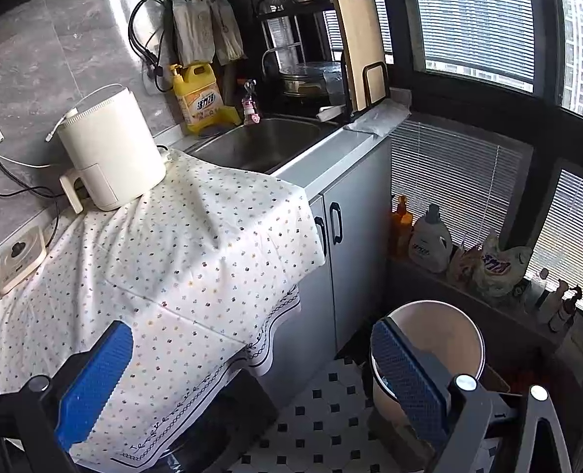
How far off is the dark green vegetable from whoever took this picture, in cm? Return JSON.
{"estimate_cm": null}
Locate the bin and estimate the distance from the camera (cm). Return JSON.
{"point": [442, 330], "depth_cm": 61.3}
